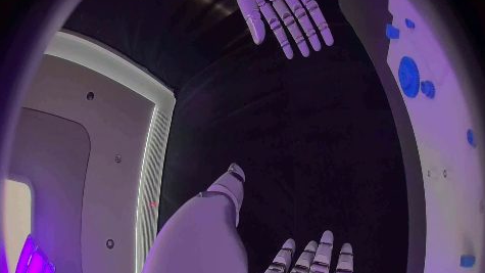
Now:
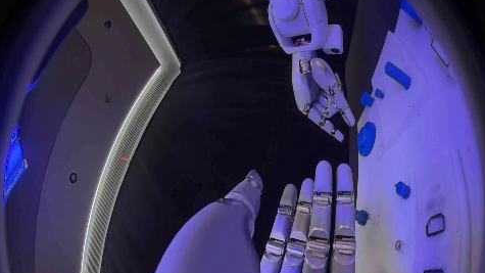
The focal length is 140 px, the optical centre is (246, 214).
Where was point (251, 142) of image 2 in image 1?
[272, 131]
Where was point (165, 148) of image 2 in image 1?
[188, 178]
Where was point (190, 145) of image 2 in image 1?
[210, 164]
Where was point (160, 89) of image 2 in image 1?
[164, 125]
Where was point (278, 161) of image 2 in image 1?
[306, 138]
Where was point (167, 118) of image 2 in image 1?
[180, 148]
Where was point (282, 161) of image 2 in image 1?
[311, 136]
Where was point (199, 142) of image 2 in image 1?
[219, 156]
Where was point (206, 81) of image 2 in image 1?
[204, 94]
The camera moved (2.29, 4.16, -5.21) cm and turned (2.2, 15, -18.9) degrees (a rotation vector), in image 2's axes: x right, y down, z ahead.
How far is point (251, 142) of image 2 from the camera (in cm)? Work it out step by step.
In image 1: (272, 131)
Lens distortion: too large to triangulate
Depth ≈ 67.7 cm
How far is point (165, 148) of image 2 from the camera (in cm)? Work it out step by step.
In image 1: (188, 178)
Lens distortion: too large to triangulate
Depth ≈ 85.2 cm
